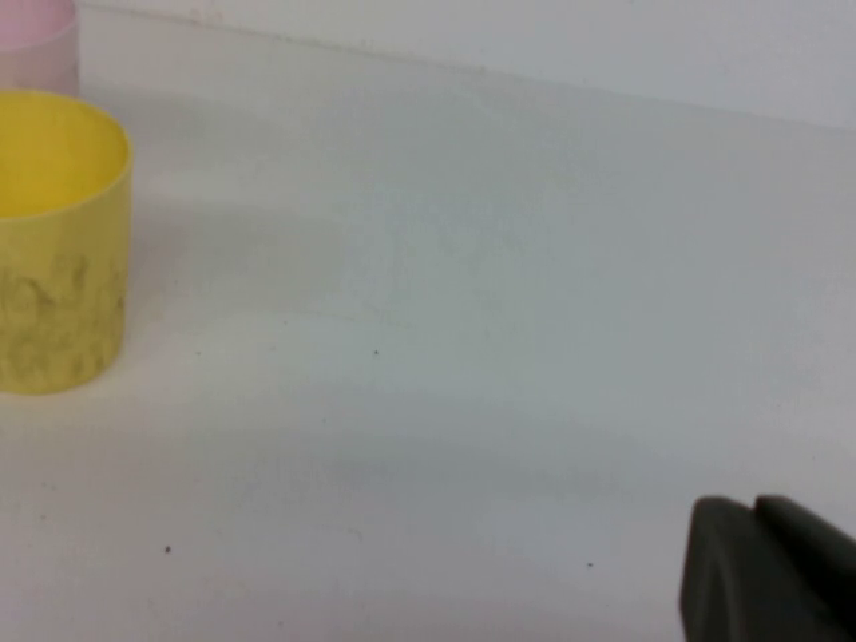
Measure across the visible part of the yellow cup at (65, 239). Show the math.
Actual size ≈ 10.3 cm
Opposite edges: (65, 96), (65, 389)
Apparent size = 389 − 96 = 293 px
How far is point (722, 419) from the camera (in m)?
0.35
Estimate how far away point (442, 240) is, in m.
0.41
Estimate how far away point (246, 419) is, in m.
0.30
